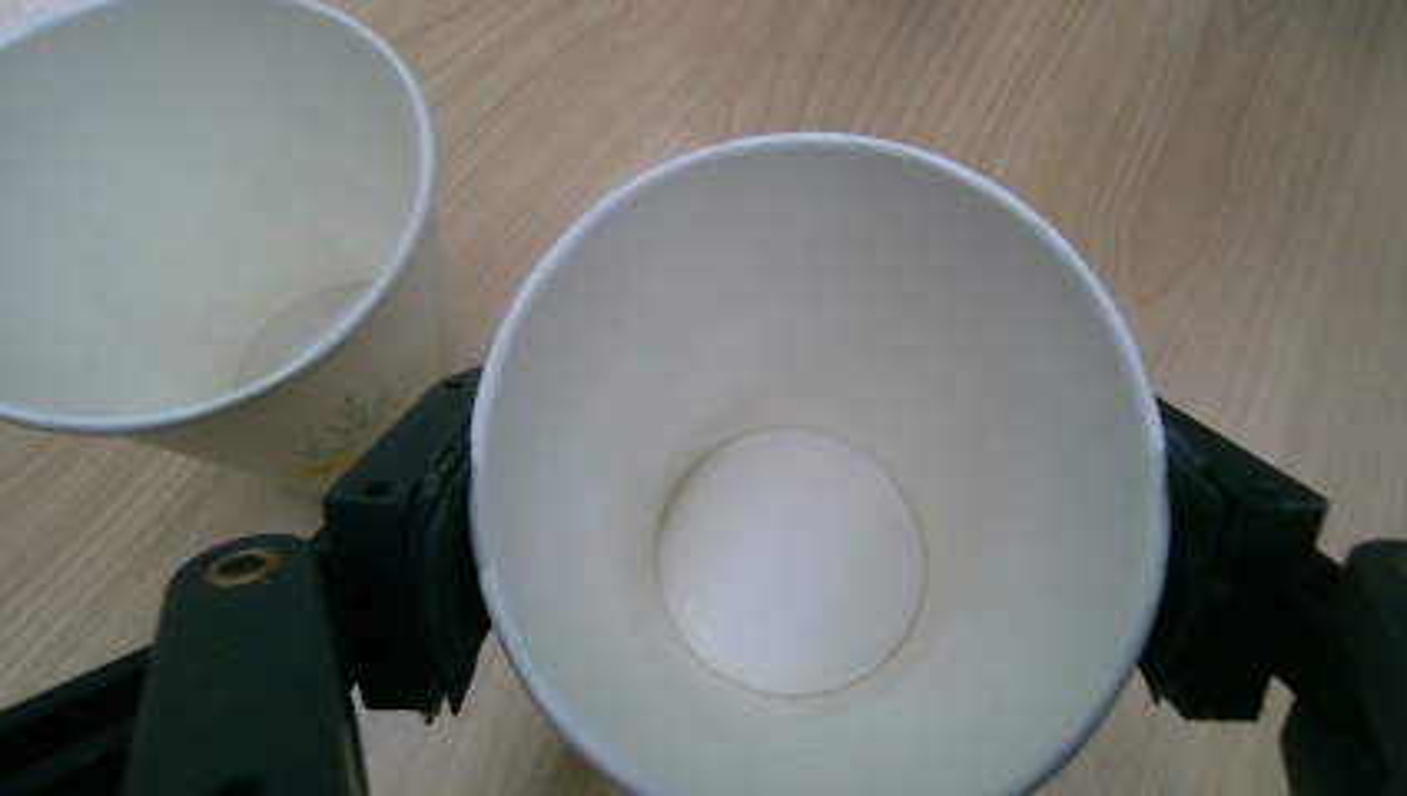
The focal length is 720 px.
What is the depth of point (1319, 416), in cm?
19.5
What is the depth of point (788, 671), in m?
0.112
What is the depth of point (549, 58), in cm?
21.4
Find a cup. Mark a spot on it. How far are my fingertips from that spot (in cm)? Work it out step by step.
Where the fingertips would meet: at (767, 411), depth ≈ 11.2 cm
Cup: at (824, 515), depth ≈ 12.6 cm
Forward = object depth - fingertip depth = 12.6 - 11.2 = 1.4 cm
Right of the fingertips ≈ 1.1 cm
Down from the fingertips ≈ 1.9 cm
Total distance = √(forward² + right² + down²) = √(1.4² + 1.1² + 1.9²) = 2.6 cm
